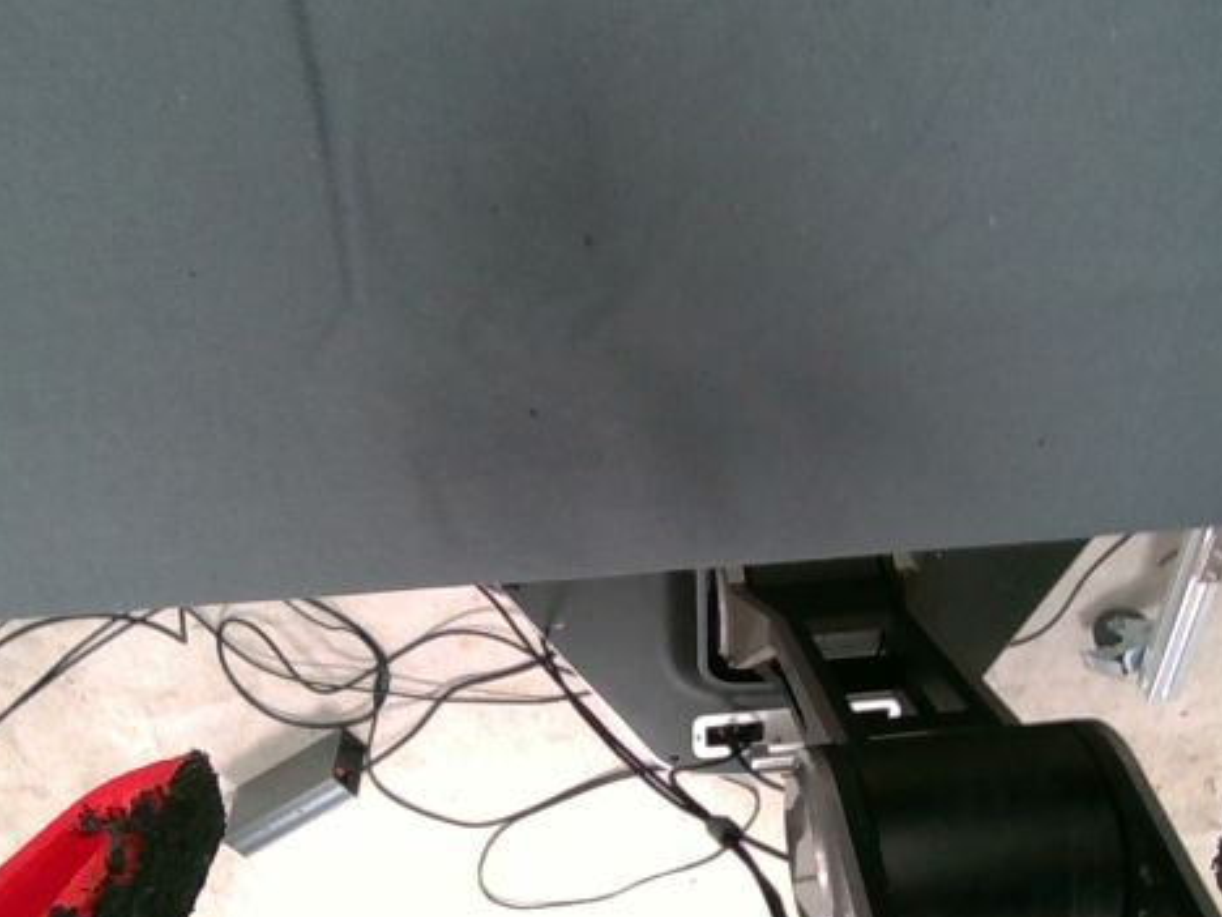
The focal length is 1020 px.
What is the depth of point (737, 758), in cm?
103.1
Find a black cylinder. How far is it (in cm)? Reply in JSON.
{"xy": [998, 826], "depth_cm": 50.1}
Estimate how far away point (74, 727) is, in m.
1.344
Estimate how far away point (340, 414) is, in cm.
20.7
